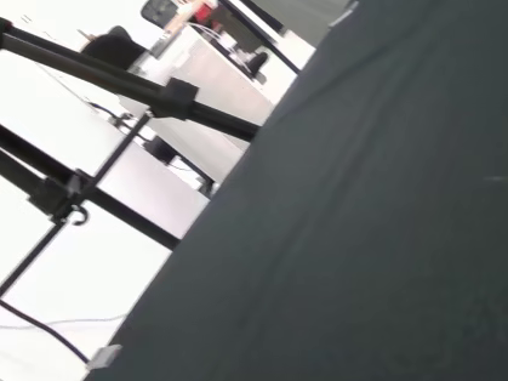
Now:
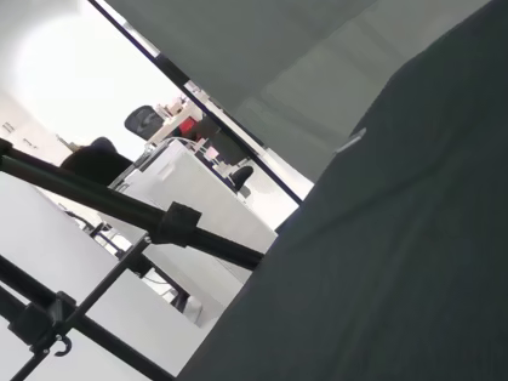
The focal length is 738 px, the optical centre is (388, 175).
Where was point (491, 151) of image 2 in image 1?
[463, 13]
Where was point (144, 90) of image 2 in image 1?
out of view
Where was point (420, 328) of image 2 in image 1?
[383, 177]
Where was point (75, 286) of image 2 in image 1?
hidden
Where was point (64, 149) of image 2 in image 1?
[83, 40]
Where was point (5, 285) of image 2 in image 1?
[22, 162]
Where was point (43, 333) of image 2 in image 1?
[59, 203]
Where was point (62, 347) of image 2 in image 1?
[79, 217]
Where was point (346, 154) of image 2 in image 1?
[338, 28]
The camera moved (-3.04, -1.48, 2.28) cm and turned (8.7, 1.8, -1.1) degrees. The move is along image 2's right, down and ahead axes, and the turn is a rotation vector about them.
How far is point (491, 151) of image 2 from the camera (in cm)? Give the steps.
Match in image 1: (463, 13)
Lens distortion: small
With the camera's turn undone = (463, 13) rotated by (-8.7, -1.8, 1.1) degrees = (440, 129)
Disparity in x = 440 - 491 = -51 px
Pixels from centre = 440 - 388 = 52 px
Depth = (focal length * move right - pixels from centre * move ahead) / disparity = (738 * (-3.04) - 52 * 2.28) / (-51) = (-2243.52 - 118.56) / (-51) = -2362.08 / (-51) = 46.3 cm
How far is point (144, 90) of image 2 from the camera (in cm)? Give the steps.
Match in image 1: out of view, so can't triangulate
Estimated depth: about 680.0 cm
